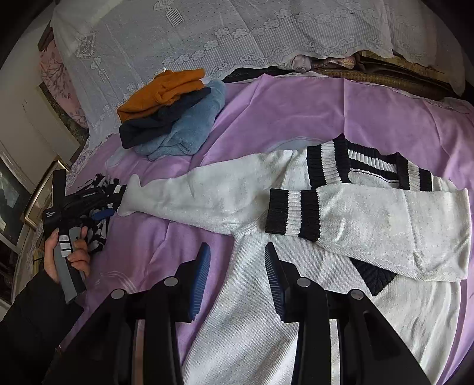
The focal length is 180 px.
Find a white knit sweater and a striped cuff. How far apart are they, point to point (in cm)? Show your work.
White knit sweater: at (374, 209), depth ≈ 17.8 cm
Striped cuff: at (293, 211), depth ≈ 20.9 cm
Gap across the image ≈ 10.1 cm
Depth gap = 20.9 - 17.8 = 3.1 cm
Distance = sqrt(gap across the image^2 + depth gap^2) = sqrt(10.1^2 + 3.1^2) = 10.6 cm
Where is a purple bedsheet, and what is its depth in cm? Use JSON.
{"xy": [267, 112], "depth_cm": 39.1}
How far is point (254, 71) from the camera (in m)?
0.52
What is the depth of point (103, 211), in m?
0.31
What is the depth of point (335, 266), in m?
0.17
